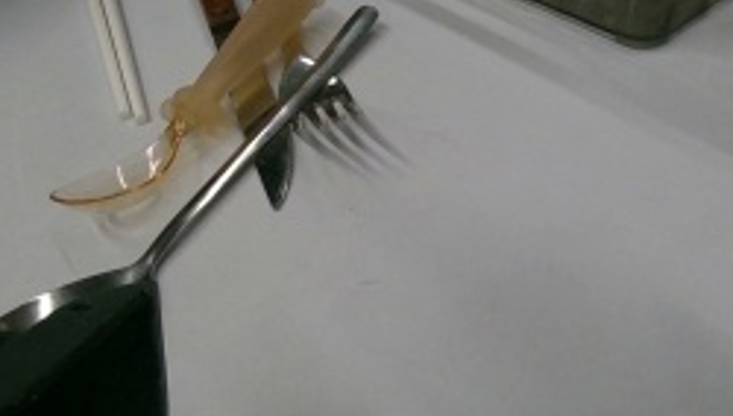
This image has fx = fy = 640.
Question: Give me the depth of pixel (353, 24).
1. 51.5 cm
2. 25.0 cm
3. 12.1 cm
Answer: 2. 25.0 cm

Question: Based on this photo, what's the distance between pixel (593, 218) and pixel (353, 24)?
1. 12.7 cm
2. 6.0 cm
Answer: 1. 12.7 cm

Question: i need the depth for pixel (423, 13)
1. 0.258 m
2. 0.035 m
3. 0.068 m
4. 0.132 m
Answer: 1. 0.258 m

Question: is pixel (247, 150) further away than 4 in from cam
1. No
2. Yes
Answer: 2. Yes

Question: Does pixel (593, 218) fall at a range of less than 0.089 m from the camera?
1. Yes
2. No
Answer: 2. No

